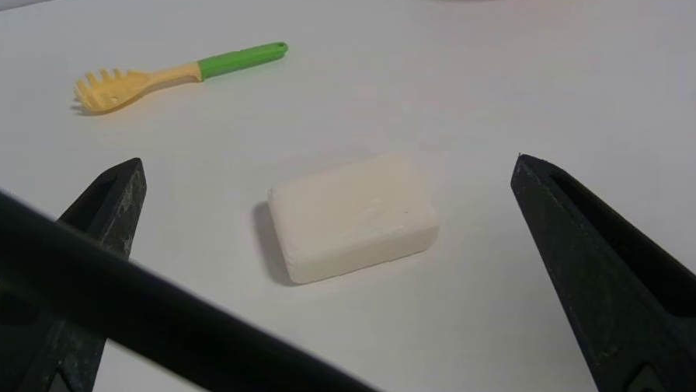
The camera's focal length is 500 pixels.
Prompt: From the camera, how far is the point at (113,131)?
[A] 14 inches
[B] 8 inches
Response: A

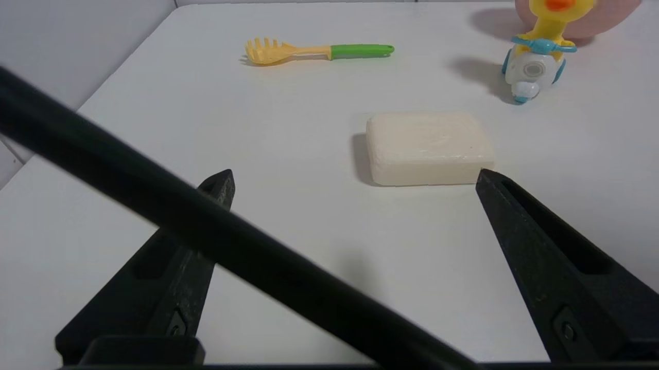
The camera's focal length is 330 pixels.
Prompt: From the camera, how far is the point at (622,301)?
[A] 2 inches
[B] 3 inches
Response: B

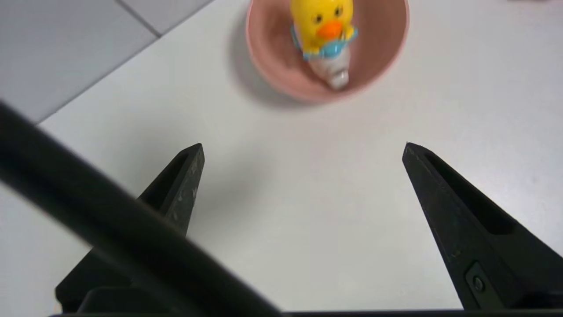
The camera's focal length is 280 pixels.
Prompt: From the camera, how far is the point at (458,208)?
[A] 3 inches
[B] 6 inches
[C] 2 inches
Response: A

